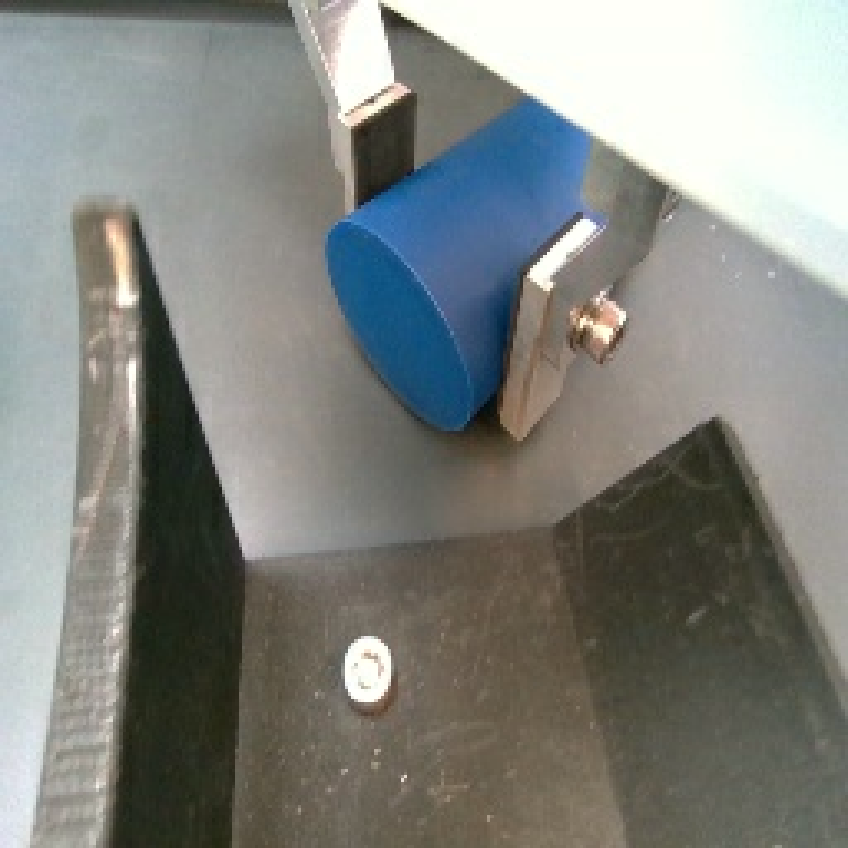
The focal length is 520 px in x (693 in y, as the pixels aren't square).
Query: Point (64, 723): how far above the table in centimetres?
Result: 5.8 centimeters
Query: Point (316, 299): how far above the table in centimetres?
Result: 0.0 centimeters
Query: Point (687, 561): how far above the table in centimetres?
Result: 2.7 centimeters
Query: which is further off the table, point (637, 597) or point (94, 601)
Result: point (94, 601)
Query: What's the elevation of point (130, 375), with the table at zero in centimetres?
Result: 6.6 centimeters
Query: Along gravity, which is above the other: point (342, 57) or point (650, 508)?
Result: point (342, 57)
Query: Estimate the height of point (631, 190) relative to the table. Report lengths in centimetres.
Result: 5.5 centimeters
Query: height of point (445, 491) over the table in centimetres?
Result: 0.0 centimeters
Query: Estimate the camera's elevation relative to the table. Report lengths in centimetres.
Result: 11.3 centimeters
